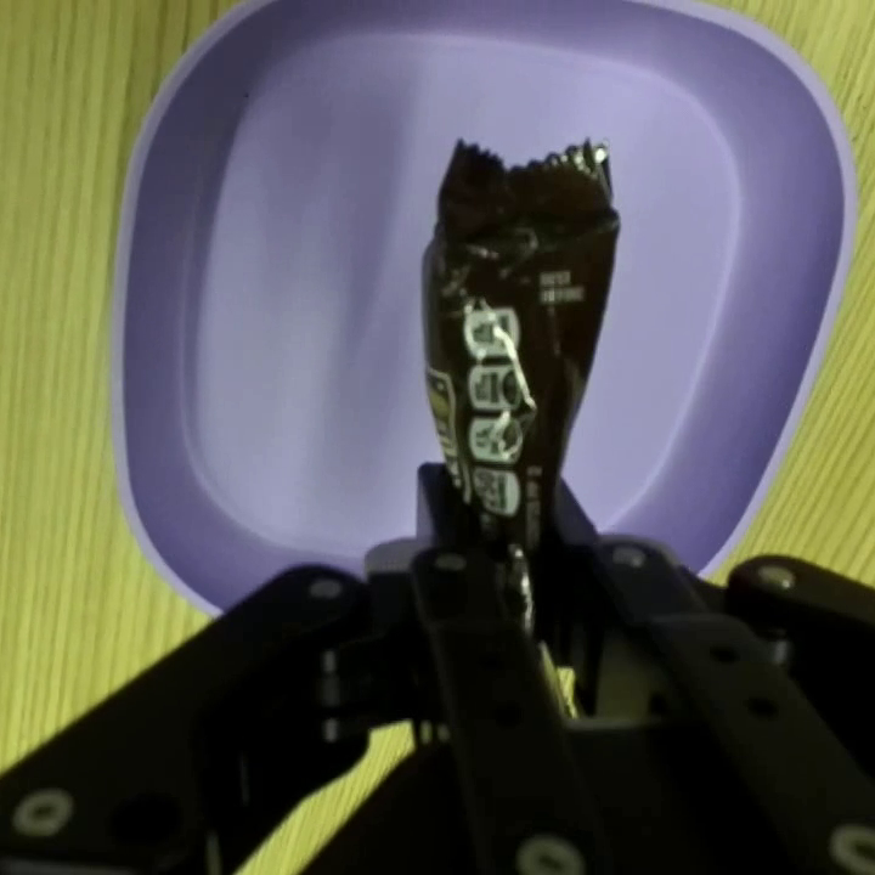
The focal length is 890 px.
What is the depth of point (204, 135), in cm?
22.0
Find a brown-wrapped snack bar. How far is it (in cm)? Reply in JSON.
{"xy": [518, 259], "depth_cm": 12.7}
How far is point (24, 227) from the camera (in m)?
0.234
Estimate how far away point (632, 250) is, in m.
0.250
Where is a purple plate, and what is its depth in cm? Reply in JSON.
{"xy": [317, 105], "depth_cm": 22.6}
